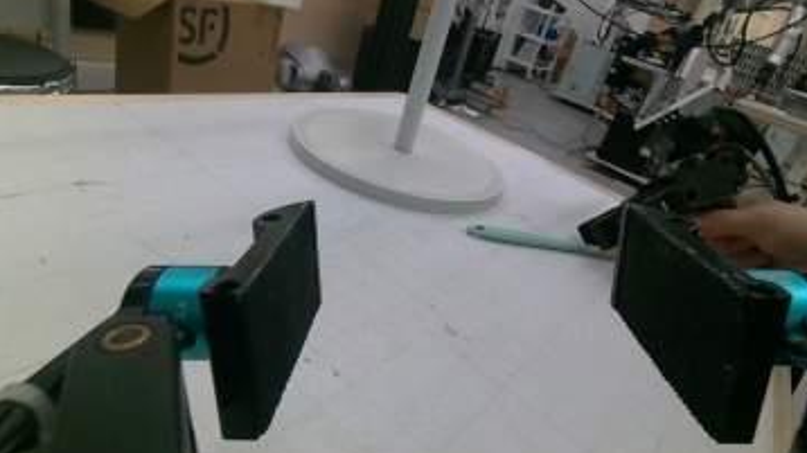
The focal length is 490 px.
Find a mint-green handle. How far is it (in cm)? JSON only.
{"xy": [497, 233], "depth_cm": 38.3}
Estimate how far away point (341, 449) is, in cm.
18.4
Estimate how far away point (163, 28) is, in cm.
156.6
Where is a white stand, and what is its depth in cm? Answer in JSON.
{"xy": [433, 174], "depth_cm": 43.6}
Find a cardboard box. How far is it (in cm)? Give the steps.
Location: (197, 41)
Opposite edges: (118, 32), (278, 32)
Apparent span = 278 - 118 = 160 px
Actual span ~ 55.2 cm
Depth = focal length * actual span / apparent span = 490 * 55.2 / 160 = 169.1 cm
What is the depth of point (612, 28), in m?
4.332
